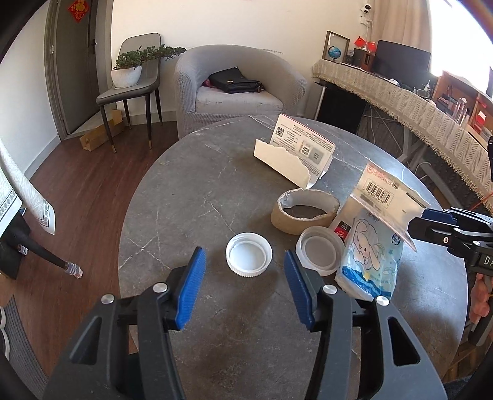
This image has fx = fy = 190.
With the camera looking straight north, which compass direction, east or west, leads from the grey armchair at pixel (x=201, y=106) toward the potted plant at pixel (x=125, y=75)?
Answer:
west
Counting pixel columns from the left edge, does the potted plant at pixel (x=125, y=75) sit in a higher-numbered column than the grey armchair at pixel (x=201, y=106)?
Answer:
no
If pixel rows were numbered from the bottom of the photo upward, which of the potted plant at pixel (x=125, y=75) or the white bottle cap at pixel (x=249, y=253) would sit on a lower-numbered row?
Answer:
the white bottle cap
